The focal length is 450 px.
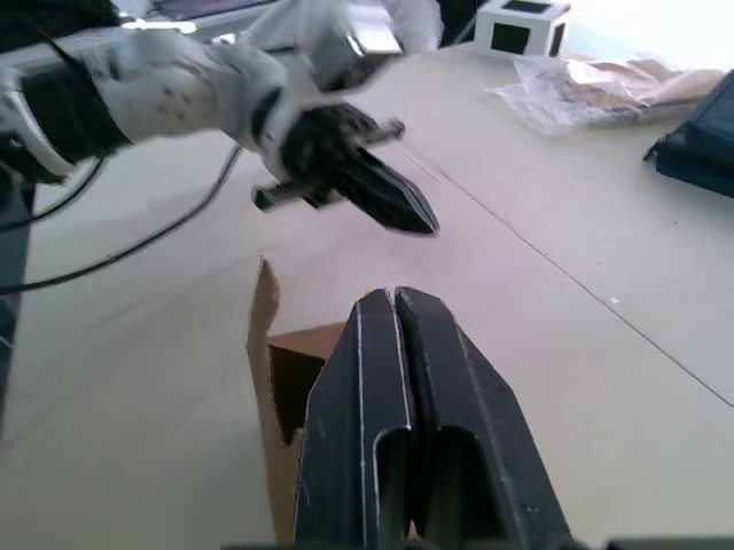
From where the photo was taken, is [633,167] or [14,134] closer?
[14,134]

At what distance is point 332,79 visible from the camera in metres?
0.237

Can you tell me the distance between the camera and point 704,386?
258 millimetres

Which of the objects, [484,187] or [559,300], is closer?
[559,300]

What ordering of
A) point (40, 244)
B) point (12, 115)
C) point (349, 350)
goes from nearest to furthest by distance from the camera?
1. point (349, 350)
2. point (12, 115)
3. point (40, 244)

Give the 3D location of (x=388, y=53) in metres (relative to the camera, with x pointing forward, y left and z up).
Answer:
(0.223, -0.011, 0.110)

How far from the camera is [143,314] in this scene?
1.085 ft

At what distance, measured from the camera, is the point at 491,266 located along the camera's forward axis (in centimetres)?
34.5

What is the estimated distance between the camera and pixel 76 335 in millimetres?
321

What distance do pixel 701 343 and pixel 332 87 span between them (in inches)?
10.89

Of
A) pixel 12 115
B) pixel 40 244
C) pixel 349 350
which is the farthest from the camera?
pixel 40 244

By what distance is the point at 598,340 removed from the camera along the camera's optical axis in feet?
0.942

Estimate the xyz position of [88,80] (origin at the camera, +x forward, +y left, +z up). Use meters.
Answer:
(0.257, 0.162, 0.112)

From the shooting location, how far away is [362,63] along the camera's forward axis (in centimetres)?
22.5

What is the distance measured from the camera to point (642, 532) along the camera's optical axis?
0.204 metres

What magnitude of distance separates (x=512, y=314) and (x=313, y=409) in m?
0.266

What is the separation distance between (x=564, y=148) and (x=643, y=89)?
155mm

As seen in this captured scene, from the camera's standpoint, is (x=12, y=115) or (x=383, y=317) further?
(x=12, y=115)

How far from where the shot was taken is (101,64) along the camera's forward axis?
258 mm

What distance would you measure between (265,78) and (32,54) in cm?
13.5

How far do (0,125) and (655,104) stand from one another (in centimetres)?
60.2

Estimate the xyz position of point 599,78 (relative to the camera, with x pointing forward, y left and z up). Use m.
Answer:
(0.535, -0.281, 0.235)

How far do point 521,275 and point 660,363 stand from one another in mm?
105
